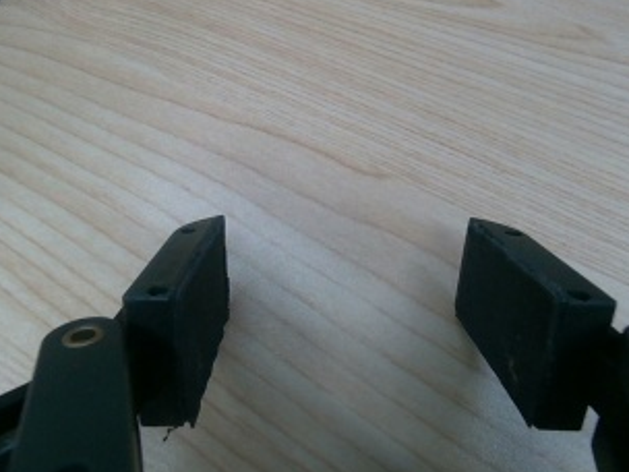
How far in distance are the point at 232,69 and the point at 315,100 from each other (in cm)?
3.1

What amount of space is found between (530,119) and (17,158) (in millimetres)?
155

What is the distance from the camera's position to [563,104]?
143mm

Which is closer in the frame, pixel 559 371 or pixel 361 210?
pixel 559 371

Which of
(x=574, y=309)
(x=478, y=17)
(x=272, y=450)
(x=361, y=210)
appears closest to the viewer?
(x=574, y=309)

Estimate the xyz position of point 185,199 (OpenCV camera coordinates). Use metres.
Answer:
(-0.036, -0.010, 0.122)

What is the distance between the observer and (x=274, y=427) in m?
0.095

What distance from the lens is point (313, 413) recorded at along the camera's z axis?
96 mm

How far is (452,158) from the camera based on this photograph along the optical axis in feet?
0.432

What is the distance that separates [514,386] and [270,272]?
60 mm

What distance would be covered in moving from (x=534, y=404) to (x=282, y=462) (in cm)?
5.0

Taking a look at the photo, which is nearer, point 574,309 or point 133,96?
point 574,309

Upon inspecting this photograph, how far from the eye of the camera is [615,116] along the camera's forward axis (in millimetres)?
141

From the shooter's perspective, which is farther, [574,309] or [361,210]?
[361,210]

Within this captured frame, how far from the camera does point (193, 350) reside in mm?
71

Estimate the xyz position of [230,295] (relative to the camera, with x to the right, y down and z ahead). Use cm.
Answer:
(-2.1, 1.4, 10.9)

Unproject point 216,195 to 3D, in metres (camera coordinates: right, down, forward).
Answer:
(-0.027, -0.011, 0.123)

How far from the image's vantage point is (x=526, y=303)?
2.85 inches

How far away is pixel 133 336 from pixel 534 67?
150mm

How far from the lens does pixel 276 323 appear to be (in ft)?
0.347

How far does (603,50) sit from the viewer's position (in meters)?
0.156

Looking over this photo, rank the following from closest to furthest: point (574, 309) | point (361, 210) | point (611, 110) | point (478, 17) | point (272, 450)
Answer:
point (574, 309) → point (272, 450) → point (361, 210) → point (611, 110) → point (478, 17)

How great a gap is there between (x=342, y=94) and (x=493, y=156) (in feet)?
0.163
